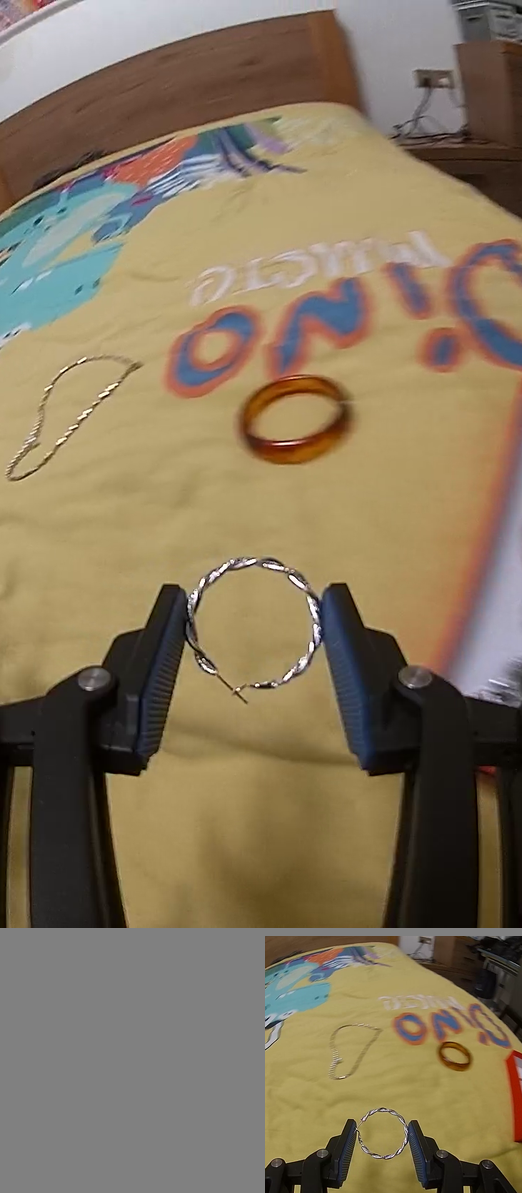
Of pixel (398,1009) and the yellow bedspread at (277,1109), the one with the larger depth is pixel (398,1009).
The yellow bedspread at (277,1109) and pixel (480,1021) sit about 21.6 inches from each other.
In camera coordinates, pixel (450,978) has a depth of 57.3 inches.
